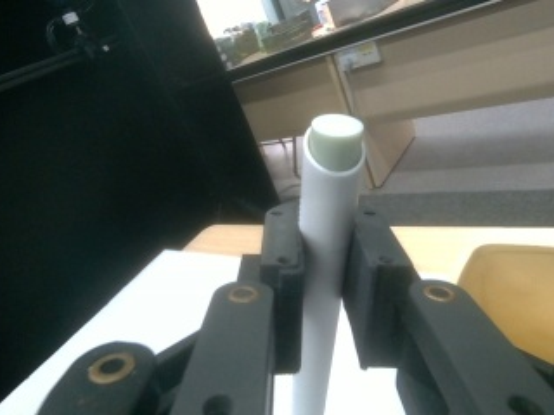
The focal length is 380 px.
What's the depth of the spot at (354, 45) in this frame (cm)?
~143.3 cm
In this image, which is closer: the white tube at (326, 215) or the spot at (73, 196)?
the white tube at (326, 215)
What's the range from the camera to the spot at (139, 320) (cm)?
~48.3 cm
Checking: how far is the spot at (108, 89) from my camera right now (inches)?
~51.4 in
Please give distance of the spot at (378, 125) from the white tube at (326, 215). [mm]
~1890 mm
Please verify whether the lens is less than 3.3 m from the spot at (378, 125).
yep
